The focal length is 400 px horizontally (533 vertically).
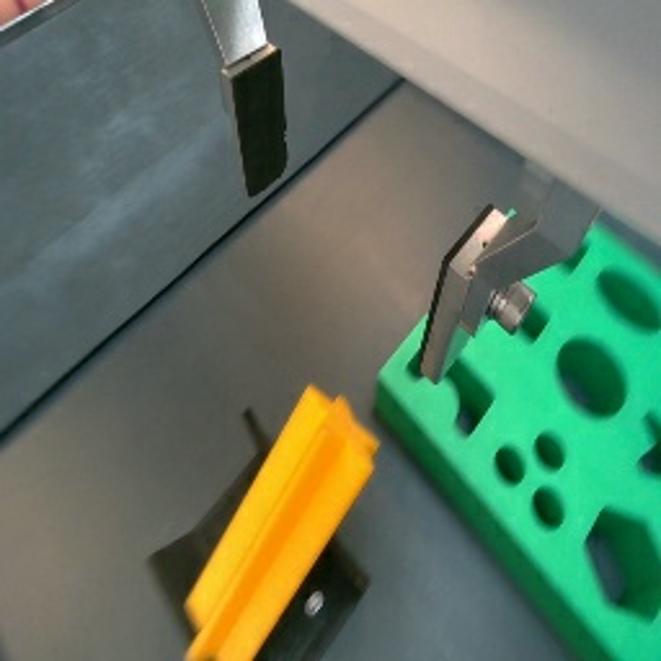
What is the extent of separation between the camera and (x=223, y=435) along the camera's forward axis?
0.357 m

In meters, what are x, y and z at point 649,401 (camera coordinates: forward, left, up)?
(0.306, -0.250, -0.041)

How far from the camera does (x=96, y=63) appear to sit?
374 millimetres

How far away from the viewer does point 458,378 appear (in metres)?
0.340

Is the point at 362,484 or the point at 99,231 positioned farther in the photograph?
the point at 99,231

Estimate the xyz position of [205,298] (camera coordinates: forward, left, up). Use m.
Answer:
(0.411, 0.120, 0.025)

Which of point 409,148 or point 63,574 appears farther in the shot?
point 409,148

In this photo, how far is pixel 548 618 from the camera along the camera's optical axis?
0.291 m

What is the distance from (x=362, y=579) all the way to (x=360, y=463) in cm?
6.6

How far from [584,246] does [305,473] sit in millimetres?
310

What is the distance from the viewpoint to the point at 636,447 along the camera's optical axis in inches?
11.53

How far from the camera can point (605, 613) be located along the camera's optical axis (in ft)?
0.834

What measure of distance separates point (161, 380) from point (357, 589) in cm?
22.3

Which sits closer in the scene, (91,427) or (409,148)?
(91,427)

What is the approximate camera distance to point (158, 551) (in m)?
0.293

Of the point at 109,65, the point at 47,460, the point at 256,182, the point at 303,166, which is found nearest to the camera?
the point at 256,182

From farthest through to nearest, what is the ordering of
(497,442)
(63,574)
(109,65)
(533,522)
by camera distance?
1. (109,65)
2. (63,574)
3. (497,442)
4. (533,522)

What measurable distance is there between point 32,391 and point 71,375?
3.2 centimetres

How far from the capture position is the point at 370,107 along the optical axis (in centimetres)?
51.2

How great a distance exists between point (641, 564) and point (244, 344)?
0.340 m

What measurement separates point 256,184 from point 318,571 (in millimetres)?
239

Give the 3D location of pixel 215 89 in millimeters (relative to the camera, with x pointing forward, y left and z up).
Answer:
(421, 113, 190)

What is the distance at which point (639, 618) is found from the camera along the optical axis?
258 millimetres
